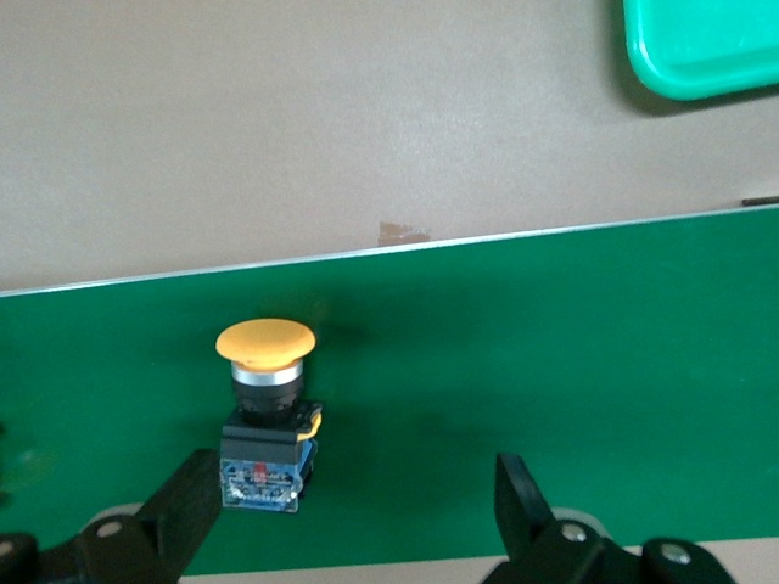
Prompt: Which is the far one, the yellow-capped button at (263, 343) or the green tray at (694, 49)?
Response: The green tray is further away.

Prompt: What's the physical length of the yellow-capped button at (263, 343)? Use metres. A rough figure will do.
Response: 0.04m or so.

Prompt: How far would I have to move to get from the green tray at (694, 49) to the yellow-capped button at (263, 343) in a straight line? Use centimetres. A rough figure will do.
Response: It comes to 26cm.

